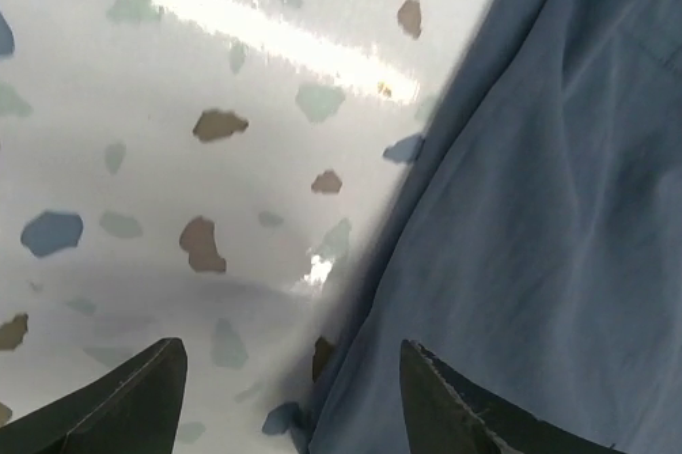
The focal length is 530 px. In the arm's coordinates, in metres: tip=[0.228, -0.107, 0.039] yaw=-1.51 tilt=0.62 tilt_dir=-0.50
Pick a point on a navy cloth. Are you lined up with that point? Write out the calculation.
Navy cloth: pixel (560, 252)
Where the gripper would land if it went straight down: (262, 311)
Error right in the picture ≈ 0.111 m
Error up in the picture ≈ 0.012 m
Picture right, in the arm's axes = (cos(yaw), sin(yaw)) = (cos(-1.51), sin(-1.51)) = (0.061, -0.998)
Picture up, in the arm's axes = (-sin(yaw), cos(yaw)) = (0.998, 0.061)
Move = error right * picture right + error up * picture up = 0.111 * (0.061, -0.998) + 0.012 * (0.998, 0.061) = (0.019, -0.110) m
Goal = tip + move = (0.228, -0.107) + (0.019, -0.110) = (0.247, -0.217) m
Distance to move = sqrt(0.019^2 + (-0.110)^2) = 0.112 m
Lined up (within 0.02 m)? 0.112 >= 0.02, so no
